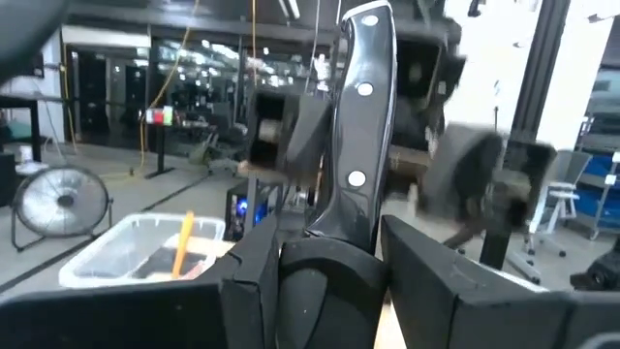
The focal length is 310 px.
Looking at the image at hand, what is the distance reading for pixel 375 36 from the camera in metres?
0.121

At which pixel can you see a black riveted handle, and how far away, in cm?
(360,107), 11.5 cm

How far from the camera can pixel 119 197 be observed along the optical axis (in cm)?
325.8

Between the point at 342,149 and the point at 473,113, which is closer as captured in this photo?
the point at 342,149

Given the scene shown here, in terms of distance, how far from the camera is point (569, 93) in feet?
11.230

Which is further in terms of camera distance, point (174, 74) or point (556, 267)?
point (174, 74)

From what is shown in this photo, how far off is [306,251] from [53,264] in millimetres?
2667

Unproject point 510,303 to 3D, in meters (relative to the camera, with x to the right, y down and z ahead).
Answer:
(0.030, 0.019, 0.047)

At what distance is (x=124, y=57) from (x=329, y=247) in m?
5.342

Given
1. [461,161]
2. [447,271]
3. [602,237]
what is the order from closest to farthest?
[447,271] < [461,161] < [602,237]

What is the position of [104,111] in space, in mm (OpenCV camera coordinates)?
(-3027, -968, 4518)

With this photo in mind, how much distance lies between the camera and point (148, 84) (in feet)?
14.514

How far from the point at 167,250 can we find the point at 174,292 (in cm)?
66.9

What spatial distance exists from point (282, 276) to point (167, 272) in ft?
2.018

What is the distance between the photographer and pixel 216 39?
4.251 metres

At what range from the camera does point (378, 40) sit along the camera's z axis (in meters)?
0.120

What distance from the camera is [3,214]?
261.5cm

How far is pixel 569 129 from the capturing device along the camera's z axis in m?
3.435
